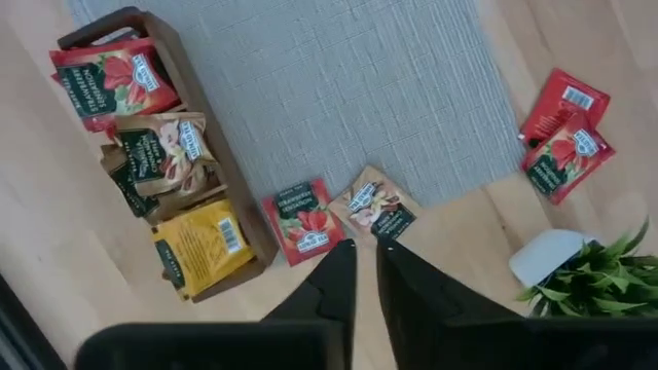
Which item is farther from the fingertips of the robot's gripper, the red packet or the wooden tray at (x=210, y=144)?
A. the wooden tray
B. the red packet
B.
In this wrist-camera shot, is the wooden tray at (x=210, y=144) to the right or the left of the potted plant?
A. right
B. left
B.
To put the potted plant at the red packet, which way in the frame must it move? Pick up or down.
A. up
B. down
A.
Would advancing the gripper 22 centimetres along its pointing direction carry the fingertips beyond the point level with the potted plant?
A. No
B. Yes
B.
